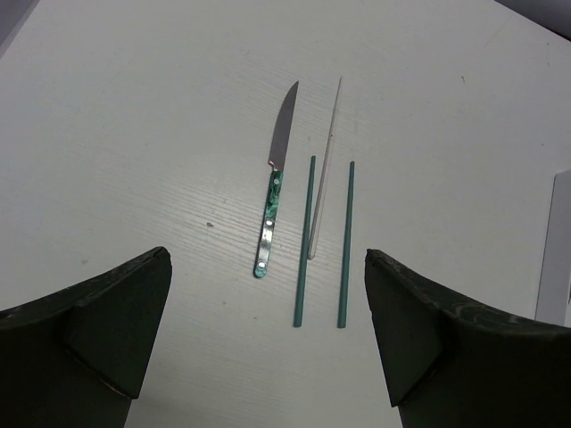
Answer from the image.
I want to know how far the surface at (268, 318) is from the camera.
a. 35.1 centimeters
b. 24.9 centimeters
a

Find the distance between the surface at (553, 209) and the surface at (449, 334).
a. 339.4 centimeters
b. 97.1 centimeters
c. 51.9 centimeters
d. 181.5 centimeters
c

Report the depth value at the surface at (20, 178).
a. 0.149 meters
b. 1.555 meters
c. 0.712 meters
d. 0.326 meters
d

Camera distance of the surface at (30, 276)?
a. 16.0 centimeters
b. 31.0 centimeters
b

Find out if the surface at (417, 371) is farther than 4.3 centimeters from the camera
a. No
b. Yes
b

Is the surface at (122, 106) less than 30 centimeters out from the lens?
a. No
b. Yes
a

